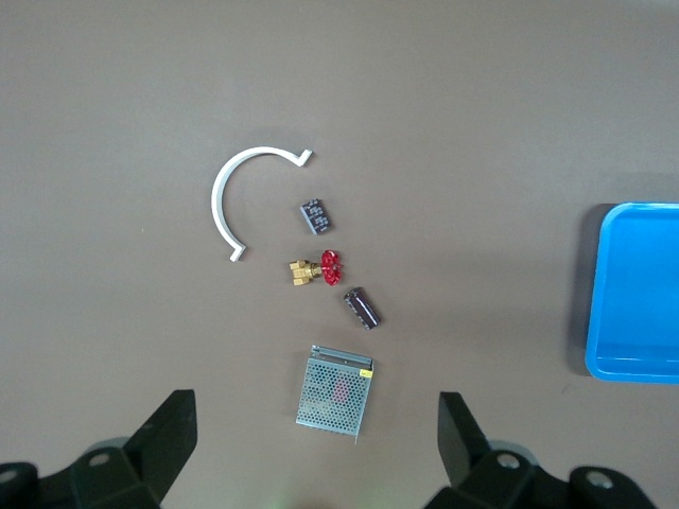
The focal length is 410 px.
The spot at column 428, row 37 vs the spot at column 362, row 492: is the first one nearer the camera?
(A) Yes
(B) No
A
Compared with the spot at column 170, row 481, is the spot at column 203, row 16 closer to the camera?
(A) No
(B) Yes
A
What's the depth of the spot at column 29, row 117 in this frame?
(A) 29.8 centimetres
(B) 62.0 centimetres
B
